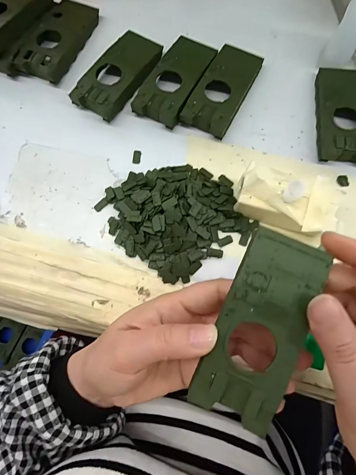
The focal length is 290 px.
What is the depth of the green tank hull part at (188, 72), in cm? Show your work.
Endpoints: (195, 41), (151, 119)
Actual size ≈ 9.1 cm
Size in pixels = sqrt((195 - 151)^2 + (119 - 41)^2) = 90 px
Distance from the camera = focal length * actual size / size in pixels = 290 * 9.1 / 90 = 29.3 cm
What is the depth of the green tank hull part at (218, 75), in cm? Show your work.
Endpoints: (243, 50), (199, 130)
Actual size ≈ 9.2 cm
Size in pixels = sqrt((243 - 199)^2 + (130 - 50)^2) = 91 px
Distance from the camera = focal length * actual size / size in pixels = 290 * 9.2 / 91 = 29.3 cm
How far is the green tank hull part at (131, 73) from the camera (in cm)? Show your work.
Endpoints: (145, 38), (89, 110)
Actual size ≈ 9.5 cm
Size in pixels = sqrt((145 - 89)^2 + (110 - 38)^2) = 91 px
Distance from the camera = focal length * actual size / size in pixels = 290 * 9.5 / 91 = 30.3 cm
